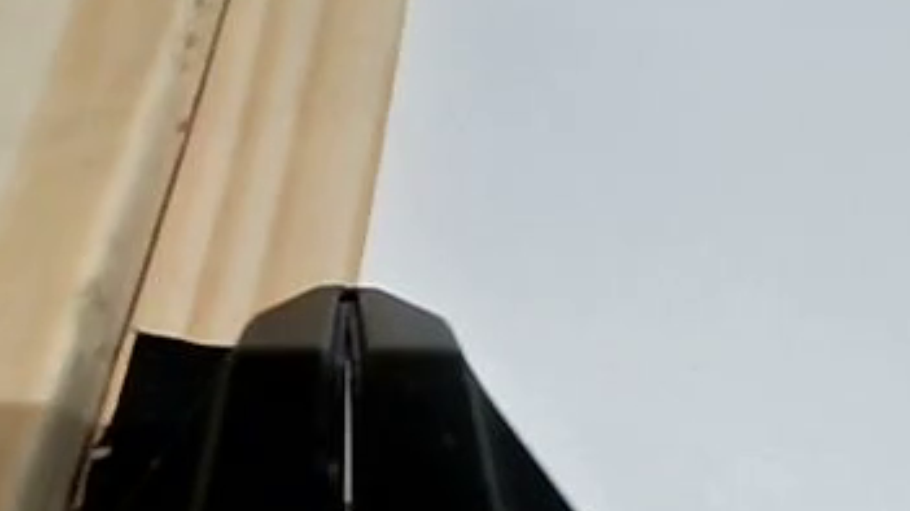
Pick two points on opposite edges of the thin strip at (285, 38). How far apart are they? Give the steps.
True span ≈ 2.8 cm
Edge pixels: (227, 21), (394, 70)
Apparent span = √((394 - 227)² + (70 - 21)²) = 174 px
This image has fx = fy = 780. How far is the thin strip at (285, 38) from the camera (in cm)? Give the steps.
Distance = focal length × true span / apparent span = 780 × 2.8 / 174 = 12.6 cm
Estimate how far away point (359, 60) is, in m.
0.126
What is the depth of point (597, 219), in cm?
13.1
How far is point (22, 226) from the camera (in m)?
0.091
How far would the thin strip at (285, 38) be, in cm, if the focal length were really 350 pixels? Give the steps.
Distance = focal length × true span / apparent span = 350 × 2.8 / 174 = 5.6 cm
